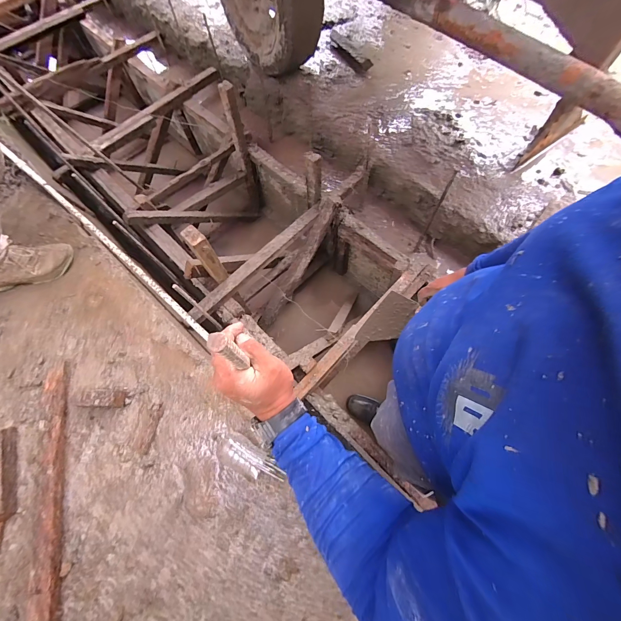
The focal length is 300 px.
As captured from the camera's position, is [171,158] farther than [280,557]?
Yes

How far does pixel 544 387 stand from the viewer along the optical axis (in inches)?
7.19

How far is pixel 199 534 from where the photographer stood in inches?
29.07

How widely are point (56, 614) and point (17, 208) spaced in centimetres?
129.9

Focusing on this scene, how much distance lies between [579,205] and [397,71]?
5.146 feet

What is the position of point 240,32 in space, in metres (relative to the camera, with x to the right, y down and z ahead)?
(-0.313, -1.233, 1.349)

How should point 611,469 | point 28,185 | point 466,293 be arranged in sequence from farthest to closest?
point 28,185 > point 466,293 > point 611,469

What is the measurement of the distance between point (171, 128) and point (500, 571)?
2.351 metres

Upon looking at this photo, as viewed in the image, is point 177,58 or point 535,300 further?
point 177,58

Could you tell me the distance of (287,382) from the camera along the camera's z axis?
1.242ft

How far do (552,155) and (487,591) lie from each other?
1.486 meters

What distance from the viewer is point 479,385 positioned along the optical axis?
0.225 metres

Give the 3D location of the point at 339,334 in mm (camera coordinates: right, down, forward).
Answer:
(115, 95, 1200)

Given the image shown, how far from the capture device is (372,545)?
312 mm

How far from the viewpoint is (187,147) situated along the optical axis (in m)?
1.952

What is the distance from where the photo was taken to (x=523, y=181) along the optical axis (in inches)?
44.71

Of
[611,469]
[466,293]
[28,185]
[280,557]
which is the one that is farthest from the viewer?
[28,185]

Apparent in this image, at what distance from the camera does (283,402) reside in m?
0.381

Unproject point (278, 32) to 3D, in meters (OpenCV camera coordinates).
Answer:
(-0.123, -1.057, 1.155)

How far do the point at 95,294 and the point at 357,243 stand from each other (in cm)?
94.6

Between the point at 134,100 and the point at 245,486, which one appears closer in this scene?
the point at 245,486

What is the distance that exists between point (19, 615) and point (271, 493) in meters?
0.619

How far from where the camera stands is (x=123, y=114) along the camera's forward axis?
1832 millimetres
